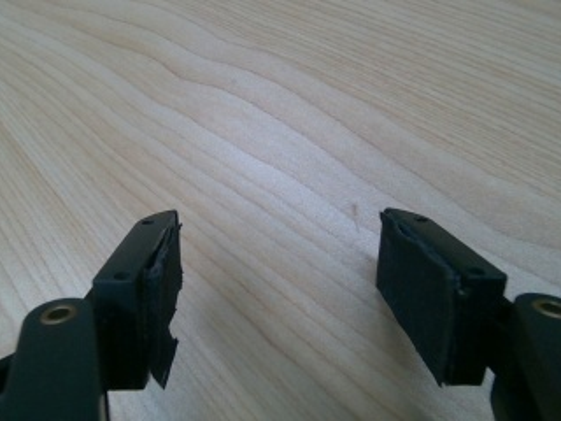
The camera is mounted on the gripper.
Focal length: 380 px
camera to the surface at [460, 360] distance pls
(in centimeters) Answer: roughly 7.0 cm
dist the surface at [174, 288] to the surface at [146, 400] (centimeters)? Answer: roughly 4.3 cm
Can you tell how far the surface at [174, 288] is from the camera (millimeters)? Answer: roughly 84 mm
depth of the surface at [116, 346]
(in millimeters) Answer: roughly 65 mm
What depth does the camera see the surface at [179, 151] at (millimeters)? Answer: roughly 143 mm
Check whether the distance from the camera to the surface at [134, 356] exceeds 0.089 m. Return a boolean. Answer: false
